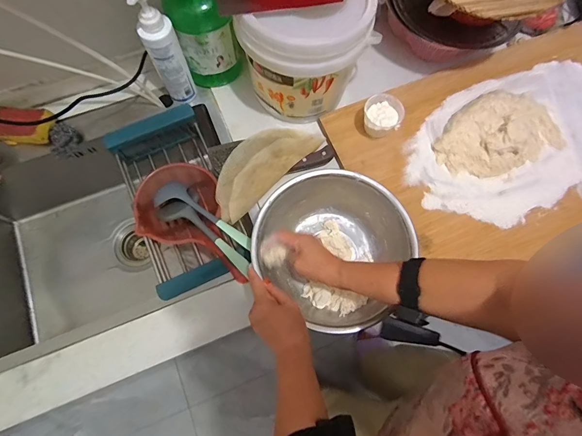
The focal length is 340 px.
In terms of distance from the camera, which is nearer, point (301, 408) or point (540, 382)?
point (540, 382)

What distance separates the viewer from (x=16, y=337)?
0.703m

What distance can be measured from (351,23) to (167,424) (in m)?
1.458

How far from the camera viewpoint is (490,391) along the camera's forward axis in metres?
0.260

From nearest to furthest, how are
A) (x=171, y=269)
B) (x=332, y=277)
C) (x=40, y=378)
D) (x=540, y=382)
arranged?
(x=540, y=382) → (x=332, y=277) → (x=40, y=378) → (x=171, y=269)

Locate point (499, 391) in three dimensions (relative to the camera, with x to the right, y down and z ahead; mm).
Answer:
(158, 131, 255)

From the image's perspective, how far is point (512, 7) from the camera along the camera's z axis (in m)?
0.558

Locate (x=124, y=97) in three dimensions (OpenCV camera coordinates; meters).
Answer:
(-0.360, -0.263, 0.731)

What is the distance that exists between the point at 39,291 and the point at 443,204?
2.983ft

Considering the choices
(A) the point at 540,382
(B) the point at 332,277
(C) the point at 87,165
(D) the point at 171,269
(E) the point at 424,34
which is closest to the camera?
(A) the point at 540,382

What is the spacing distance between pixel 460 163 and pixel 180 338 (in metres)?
0.617

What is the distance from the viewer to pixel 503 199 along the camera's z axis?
2.168ft

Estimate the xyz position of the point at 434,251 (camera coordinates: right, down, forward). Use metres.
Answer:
(0.263, 0.062, 0.616)

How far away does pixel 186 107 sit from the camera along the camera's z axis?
73.1 cm

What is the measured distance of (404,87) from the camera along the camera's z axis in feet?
2.389

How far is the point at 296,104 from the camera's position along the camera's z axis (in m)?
0.642

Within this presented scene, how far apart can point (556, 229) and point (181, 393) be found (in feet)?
4.192

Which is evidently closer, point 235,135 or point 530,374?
point 530,374

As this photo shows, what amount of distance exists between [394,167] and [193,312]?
46.8 cm

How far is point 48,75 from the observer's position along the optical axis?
2.316ft

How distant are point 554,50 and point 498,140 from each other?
0.364 metres

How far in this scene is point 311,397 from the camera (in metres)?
0.412

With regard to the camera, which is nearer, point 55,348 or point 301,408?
point 301,408
